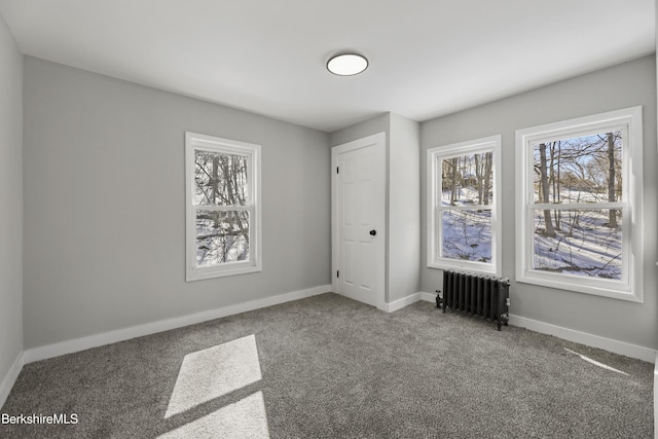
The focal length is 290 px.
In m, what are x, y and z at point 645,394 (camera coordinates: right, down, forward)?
(2.11, 1.17, 1.94)

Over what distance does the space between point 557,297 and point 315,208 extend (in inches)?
119

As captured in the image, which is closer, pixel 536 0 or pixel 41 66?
pixel 536 0

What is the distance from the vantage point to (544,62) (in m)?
2.47

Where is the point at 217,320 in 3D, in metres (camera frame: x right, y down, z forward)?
(-1.27, 1.15, 3.30)

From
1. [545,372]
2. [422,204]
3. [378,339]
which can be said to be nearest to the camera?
[545,372]

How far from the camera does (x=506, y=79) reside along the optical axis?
9.12ft

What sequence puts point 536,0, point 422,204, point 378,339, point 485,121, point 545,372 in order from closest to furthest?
1. point 536,0
2. point 545,372
3. point 378,339
4. point 485,121
5. point 422,204

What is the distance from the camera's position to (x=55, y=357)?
95.7 inches

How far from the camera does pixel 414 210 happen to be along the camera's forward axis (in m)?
3.99

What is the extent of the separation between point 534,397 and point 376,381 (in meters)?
1.03

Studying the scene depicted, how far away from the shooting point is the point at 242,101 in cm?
330

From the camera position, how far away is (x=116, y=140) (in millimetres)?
2736

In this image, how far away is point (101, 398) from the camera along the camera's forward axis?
1.91 meters

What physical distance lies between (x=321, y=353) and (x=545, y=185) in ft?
9.28

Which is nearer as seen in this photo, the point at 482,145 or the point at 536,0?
the point at 536,0

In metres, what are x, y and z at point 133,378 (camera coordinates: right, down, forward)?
(-1.44, 1.17, 2.13)

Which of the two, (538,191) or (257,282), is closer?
(538,191)

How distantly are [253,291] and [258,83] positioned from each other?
2.42 meters

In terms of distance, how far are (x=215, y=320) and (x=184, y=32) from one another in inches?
110

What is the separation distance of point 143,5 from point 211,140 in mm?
1580

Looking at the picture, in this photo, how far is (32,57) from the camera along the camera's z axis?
238 centimetres

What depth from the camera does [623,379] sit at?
2105 mm
